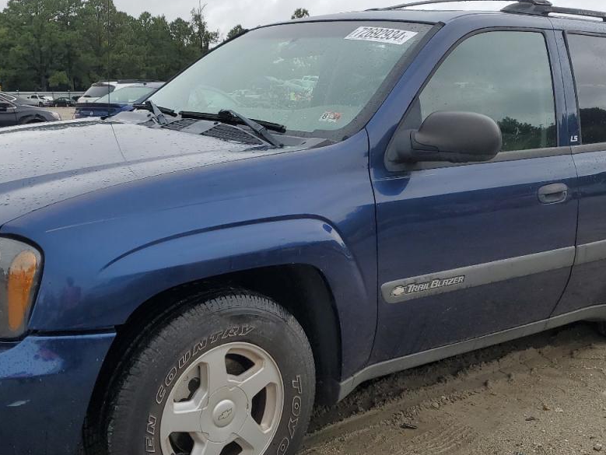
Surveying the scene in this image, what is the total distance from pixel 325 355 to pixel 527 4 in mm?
1966

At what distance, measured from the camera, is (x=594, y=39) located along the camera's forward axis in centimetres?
358

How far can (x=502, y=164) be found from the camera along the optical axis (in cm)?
297

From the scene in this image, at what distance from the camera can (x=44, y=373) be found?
194 centimetres

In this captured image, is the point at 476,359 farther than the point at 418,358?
Yes

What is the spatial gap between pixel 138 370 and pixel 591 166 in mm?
2249

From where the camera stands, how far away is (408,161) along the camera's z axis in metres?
2.63

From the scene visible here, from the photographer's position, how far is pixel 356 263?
2491mm

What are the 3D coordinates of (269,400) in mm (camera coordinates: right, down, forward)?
(-110, 564, 2400)

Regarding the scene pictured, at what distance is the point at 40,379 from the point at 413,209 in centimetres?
137

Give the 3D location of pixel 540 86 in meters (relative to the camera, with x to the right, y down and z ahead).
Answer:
(1.03, -0.61, 3.23)

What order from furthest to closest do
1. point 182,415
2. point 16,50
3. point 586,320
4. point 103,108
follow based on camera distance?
point 16,50
point 103,108
point 586,320
point 182,415

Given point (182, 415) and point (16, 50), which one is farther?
point (16, 50)

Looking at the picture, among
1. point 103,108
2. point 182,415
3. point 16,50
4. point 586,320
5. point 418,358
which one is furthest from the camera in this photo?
point 16,50

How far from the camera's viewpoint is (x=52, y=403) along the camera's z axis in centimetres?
197

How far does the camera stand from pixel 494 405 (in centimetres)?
327

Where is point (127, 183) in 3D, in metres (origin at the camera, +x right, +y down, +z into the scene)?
(-0.51, -0.13, 2.15)

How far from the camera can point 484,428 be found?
3.05 meters

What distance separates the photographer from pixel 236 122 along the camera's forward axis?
2812mm

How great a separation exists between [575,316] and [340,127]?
1.67 m

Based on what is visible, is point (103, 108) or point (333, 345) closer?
point (333, 345)

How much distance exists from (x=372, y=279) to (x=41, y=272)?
112cm

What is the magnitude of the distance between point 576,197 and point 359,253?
1.24 m
